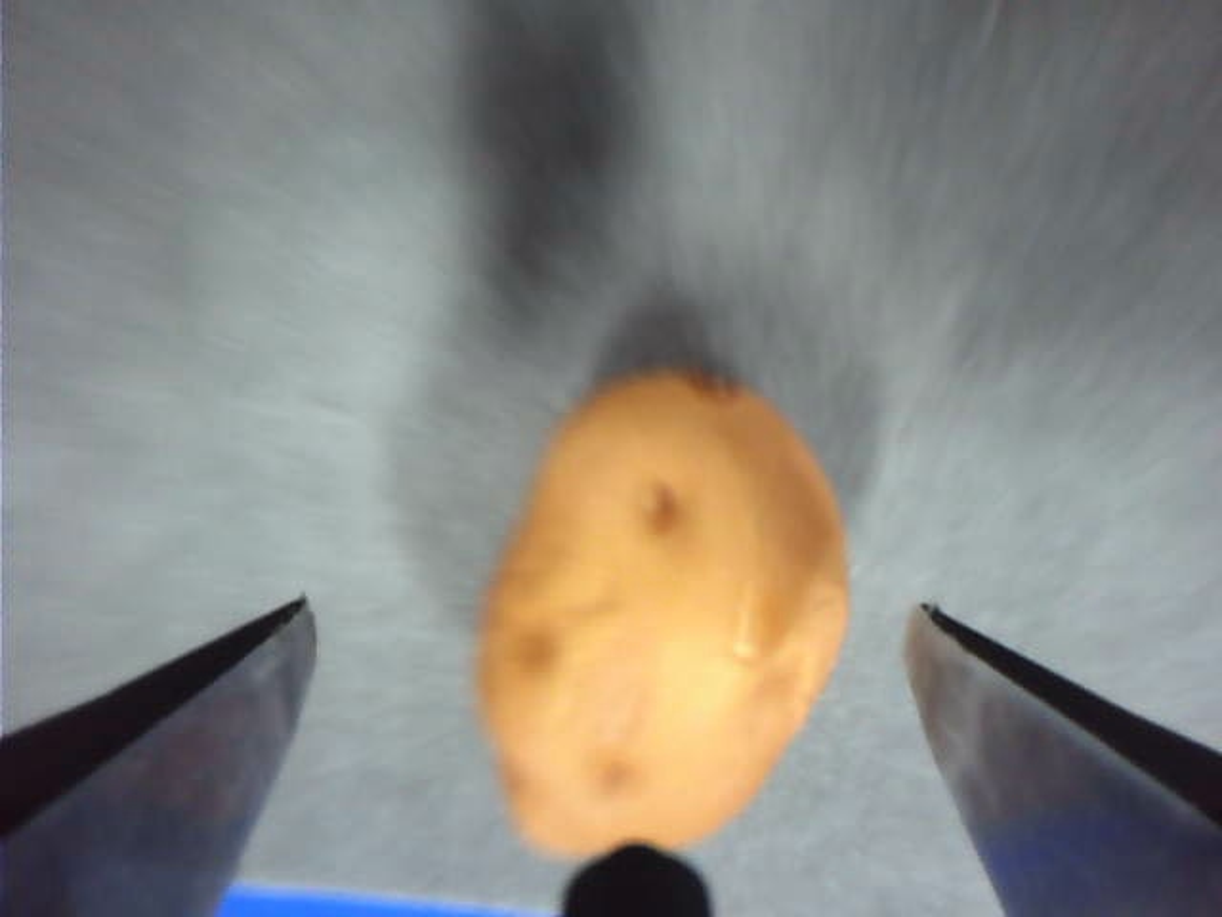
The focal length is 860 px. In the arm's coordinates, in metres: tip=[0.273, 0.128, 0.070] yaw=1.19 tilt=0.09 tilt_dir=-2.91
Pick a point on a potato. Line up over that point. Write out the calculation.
Potato: pixel (661, 610)
Spot straight below the gripper: (630, 578)
Error right in the image ~ 0.006 m
Error up in the image ~ -0.005 m
Image right, in the arm's axes = (cos(yaw), sin(yaw)) = (cos(1.19), sin(1.19)) = (0.372, 0.928)
Image up, in the arm's axes = (-sin(yaw), cos(yaw)) = (-0.928, 0.372)
Move = error right * image right + error up * image up = 0.006 * (0.372, 0.928) + (-0.005) * (-0.928, 0.372) = (0.007, 0.004) m
Target = tip + move = (0.273, 0.128) + (0.007, 0.004) = (0.280, 0.132) m
Length of the move = sqrt(0.007**2 + 0.004**2) = 0.008 m
Already lined up (within 0.02 m)? 0.008 < 0.02, so yes
